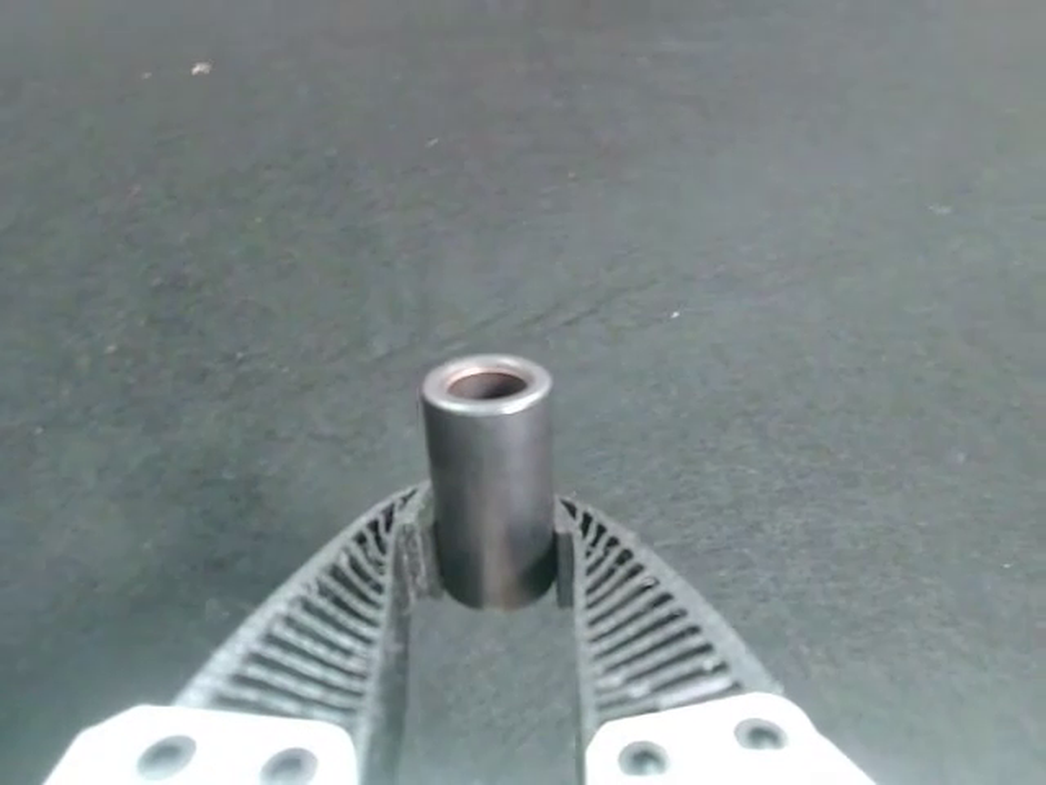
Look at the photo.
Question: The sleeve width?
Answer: 19 millimeters

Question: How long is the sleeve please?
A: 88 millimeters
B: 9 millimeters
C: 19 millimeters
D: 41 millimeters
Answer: D

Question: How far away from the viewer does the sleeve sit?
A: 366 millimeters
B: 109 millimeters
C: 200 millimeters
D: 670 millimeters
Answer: B

